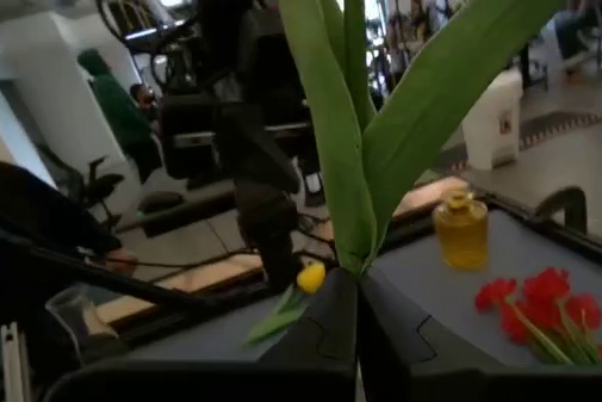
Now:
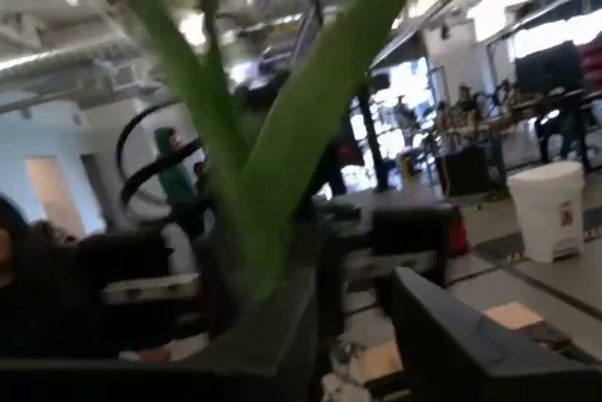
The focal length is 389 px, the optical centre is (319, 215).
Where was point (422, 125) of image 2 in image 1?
[373, 42]
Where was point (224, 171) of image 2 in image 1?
moved
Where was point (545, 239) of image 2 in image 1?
[486, 147]
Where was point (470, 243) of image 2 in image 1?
hidden
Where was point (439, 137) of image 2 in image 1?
[389, 54]
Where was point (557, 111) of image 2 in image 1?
hidden
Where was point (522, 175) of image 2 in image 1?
hidden
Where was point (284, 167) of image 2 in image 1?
moved
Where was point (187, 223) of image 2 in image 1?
moved
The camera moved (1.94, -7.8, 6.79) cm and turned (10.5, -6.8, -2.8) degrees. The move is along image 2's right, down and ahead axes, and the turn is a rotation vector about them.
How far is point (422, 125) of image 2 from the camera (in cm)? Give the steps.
Match in image 1: (373, 42)
Lens distortion: small
Without the rotation = (373, 42) rotated by (-10.5, 6.8, 2.8) degrees = (423, 123)
Parallax in y = 123 - 125 = -2 px, too small to triangulate
Estimated depth ≈ 511.2 cm
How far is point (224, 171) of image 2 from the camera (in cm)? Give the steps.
Match in image 1: it moved, so can't triangulate
Estimated depth ≈ 10.9 cm
